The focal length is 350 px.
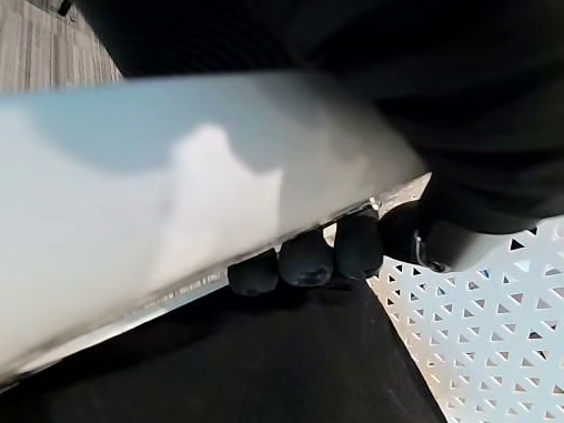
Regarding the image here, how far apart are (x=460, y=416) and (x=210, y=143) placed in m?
0.24

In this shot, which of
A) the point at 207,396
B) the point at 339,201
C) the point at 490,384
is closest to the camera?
the point at 339,201

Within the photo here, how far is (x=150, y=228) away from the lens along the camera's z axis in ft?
0.20

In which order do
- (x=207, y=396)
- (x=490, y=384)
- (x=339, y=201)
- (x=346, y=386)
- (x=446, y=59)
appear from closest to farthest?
(x=446, y=59) < (x=339, y=201) < (x=207, y=396) < (x=346, y=386) < (x=490, y=384)

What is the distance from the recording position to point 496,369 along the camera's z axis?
19.5cm

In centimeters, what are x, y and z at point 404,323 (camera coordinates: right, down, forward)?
(8.7, 8.0, 23.9)

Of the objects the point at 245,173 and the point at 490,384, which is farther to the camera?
the point at 490,384

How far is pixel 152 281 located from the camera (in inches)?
2.49

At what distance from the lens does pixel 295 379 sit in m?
0.14

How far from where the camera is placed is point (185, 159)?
0.06 metres

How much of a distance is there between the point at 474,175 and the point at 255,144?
4.5 cm

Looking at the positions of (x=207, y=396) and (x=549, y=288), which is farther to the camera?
(x=549, y=288)

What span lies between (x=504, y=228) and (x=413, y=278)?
0.16 m

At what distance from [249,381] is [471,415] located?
0.550 feet

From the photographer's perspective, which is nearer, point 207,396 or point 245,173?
point 245,173

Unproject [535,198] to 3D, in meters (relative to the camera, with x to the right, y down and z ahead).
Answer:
(0.051, -0.003, 0.070)

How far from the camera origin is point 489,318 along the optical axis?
19.5 centimetres

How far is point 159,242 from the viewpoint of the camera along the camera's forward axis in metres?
0.06

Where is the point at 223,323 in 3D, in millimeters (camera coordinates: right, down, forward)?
(-23, 44, 132)

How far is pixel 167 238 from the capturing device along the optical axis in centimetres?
6.3

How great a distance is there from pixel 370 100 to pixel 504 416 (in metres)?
0.22

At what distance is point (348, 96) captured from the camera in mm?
75

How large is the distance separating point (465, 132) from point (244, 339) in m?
0.11
